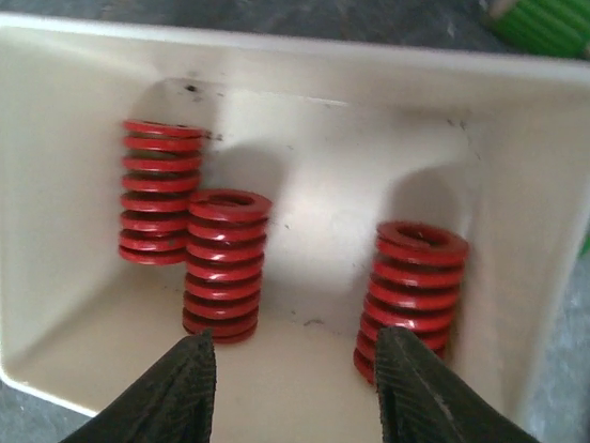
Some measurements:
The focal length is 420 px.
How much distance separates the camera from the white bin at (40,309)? 5.4 in
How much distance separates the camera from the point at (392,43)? 5.6 in
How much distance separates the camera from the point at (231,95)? 6.2 in
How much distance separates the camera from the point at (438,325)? 5.2 in
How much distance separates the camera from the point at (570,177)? 3.3 in
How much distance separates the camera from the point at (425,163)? 5.7 in
